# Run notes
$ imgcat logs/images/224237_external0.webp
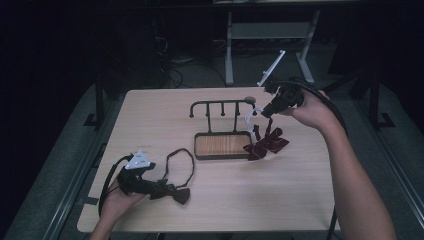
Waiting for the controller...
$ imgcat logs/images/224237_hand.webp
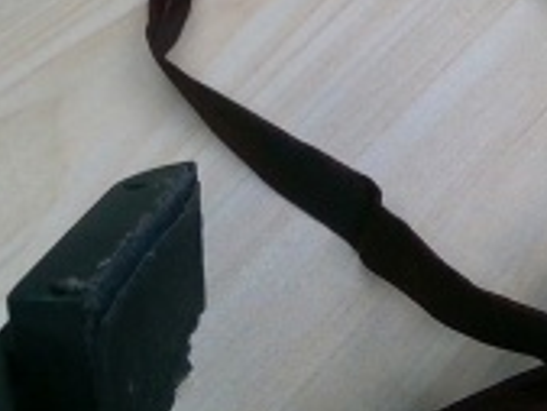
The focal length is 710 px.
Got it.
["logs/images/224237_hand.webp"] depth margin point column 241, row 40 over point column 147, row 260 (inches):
4
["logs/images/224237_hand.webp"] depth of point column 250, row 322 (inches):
6
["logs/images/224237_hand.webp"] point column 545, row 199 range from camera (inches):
6
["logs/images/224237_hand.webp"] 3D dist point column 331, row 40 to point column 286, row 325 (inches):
3
